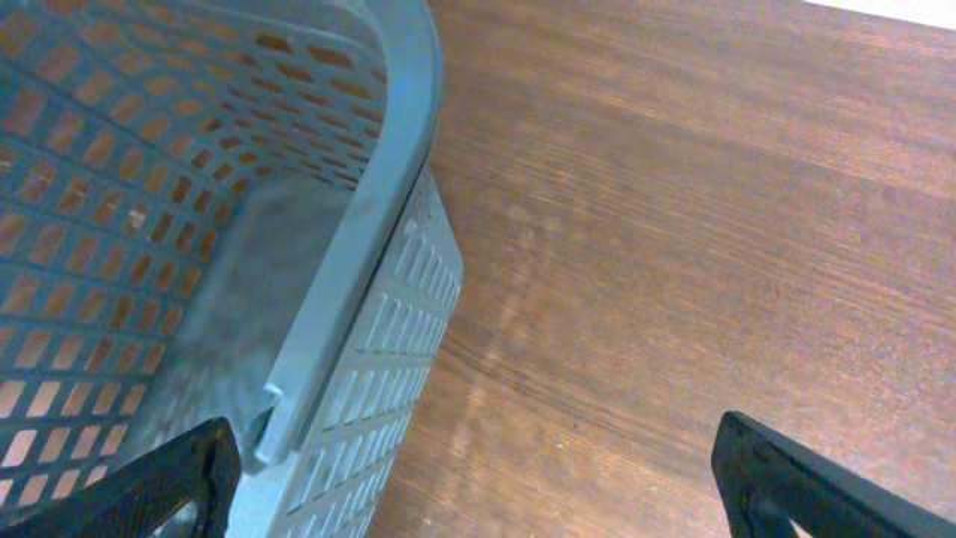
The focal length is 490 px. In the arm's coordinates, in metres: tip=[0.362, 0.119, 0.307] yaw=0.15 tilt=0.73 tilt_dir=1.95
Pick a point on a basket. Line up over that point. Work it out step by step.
Basket: pixel (230, 256)
Where the gripper would land: (553, 406)
Gap right in the image: about -0.286 m
Gap up in the image: about 0.128 m
Image right, in the arm's axes = (cos(yaw), sin(yaw)) = (cos(0.15), sin(0.15)) = (0.989, 0.149)
Image up, in the arm's axes = (-sin(yaw), cos(yaw)) = (-0.149, 0.989)
Move = gap right * image right + gap up * image up = -0.286 * (0.989, 0.149) + 0.128 * (-0.149, 0.989) = (-0.302, 0.084) m
Target = tip + move = (0.362, 0.119) + (-0.302, 0.084) = (0.060, 0.203) m
Length of the move = sqrt((-0.302)^2 + 0.084^2) = 0.313 m
Lined up to begin with (within 0.02 m)? 0.313 >= 0.02, so no
